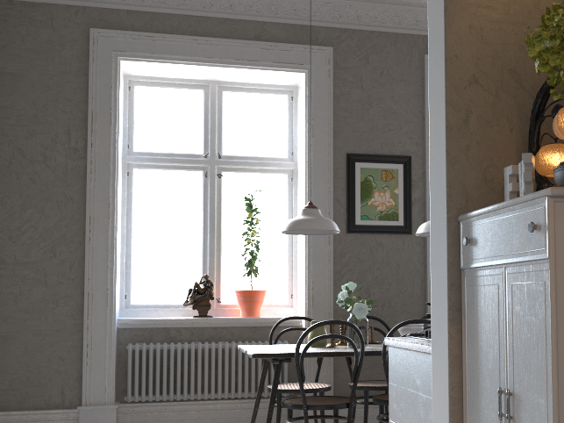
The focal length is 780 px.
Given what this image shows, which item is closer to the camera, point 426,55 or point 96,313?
point 96,313

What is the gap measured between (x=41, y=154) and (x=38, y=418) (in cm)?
181

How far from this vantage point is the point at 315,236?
5859mm

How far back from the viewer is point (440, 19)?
2631mm

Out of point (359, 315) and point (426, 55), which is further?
point (426, 55)

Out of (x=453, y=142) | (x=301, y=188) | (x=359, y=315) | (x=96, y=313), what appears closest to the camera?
(x=453, y=142)

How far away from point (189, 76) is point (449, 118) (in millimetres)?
3937

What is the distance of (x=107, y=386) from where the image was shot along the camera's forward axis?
18.2 feet

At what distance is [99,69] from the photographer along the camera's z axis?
19.0 feet

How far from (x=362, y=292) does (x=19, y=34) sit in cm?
306

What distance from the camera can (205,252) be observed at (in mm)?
6159

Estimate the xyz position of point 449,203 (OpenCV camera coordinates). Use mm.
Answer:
(550, -29, 2518)

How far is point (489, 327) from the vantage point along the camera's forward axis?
7.36 feet

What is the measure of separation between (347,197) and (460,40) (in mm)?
3386

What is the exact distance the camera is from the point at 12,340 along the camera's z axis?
5527 mm

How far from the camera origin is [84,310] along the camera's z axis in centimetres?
558

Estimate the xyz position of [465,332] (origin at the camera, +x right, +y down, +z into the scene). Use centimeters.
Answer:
(59, 39, 244)

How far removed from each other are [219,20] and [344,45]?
0.96 m

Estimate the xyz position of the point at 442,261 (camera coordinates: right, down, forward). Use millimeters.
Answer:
(533, 167, 2543)

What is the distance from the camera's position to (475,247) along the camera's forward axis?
2357 millimetres

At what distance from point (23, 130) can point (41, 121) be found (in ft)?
0.45

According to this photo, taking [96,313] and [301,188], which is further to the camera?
[301,188]

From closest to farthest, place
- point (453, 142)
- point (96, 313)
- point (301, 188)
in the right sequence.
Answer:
1. point (453, 142)
2. point (96, 313)
3. point (301, 188)
